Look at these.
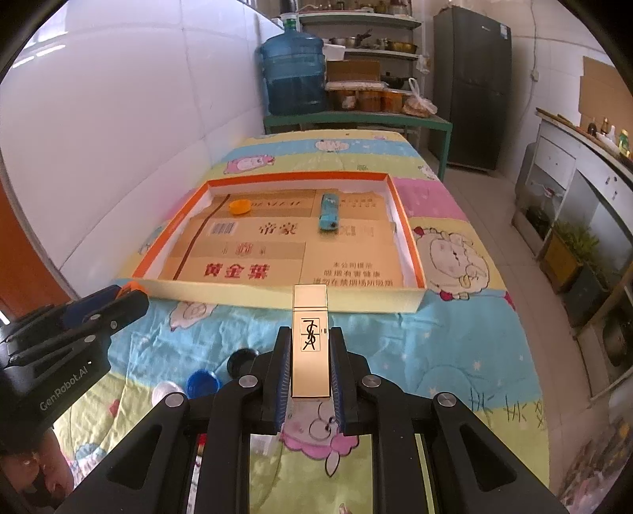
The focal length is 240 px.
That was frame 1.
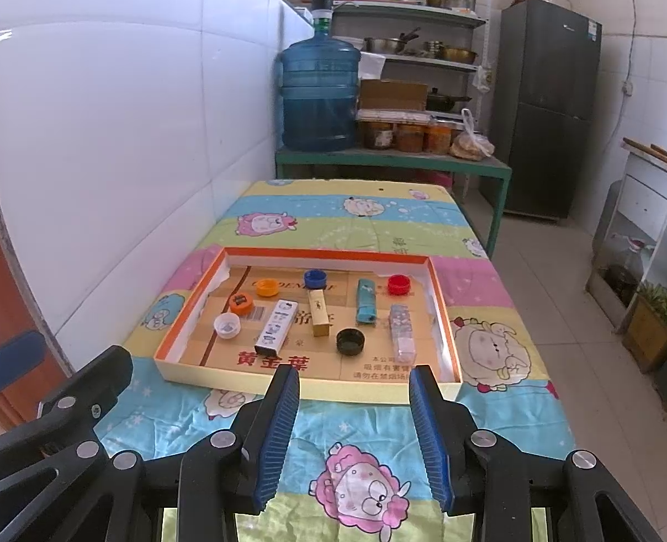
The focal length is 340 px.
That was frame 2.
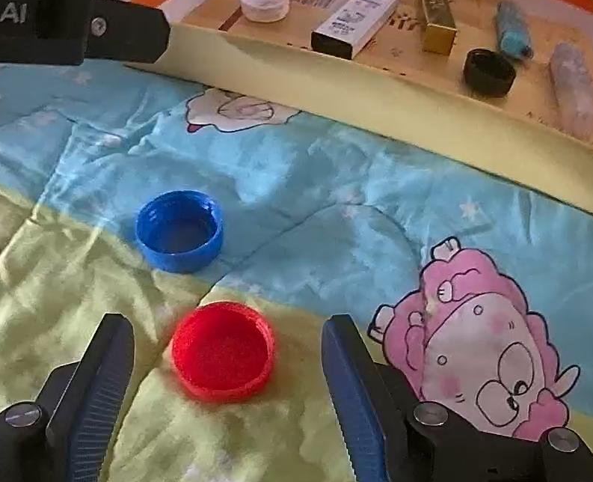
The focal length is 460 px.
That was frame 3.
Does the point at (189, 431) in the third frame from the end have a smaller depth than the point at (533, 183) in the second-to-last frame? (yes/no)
yes
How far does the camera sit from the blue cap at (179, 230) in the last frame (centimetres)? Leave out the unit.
16.7
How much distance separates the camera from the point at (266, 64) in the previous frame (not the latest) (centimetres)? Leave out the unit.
86.5
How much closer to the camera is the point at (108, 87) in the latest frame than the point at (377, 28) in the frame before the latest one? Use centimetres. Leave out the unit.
166.4
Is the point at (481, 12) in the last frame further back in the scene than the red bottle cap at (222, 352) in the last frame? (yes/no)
yes
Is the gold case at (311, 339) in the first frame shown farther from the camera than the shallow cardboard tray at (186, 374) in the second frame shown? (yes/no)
no
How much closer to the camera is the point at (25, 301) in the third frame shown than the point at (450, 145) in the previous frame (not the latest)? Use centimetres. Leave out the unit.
96.4
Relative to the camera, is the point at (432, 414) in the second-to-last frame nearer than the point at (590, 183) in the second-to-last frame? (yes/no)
yes
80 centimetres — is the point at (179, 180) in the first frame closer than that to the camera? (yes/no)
yes
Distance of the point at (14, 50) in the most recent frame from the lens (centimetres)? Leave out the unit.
6.4
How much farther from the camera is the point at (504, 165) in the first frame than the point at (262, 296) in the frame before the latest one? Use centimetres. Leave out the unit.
112.0
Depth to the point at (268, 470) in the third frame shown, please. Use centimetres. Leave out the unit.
12.0
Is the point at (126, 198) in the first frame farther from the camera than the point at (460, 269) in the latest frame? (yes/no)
yes
